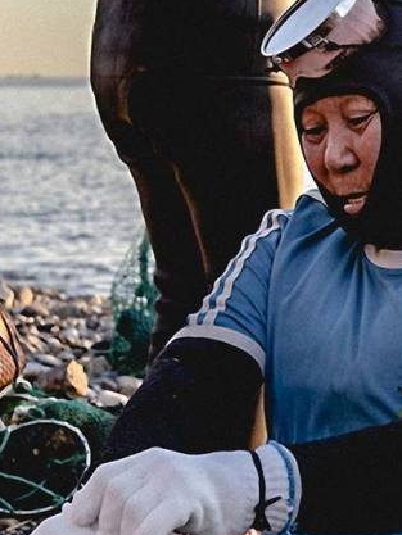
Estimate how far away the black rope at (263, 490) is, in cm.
220.1
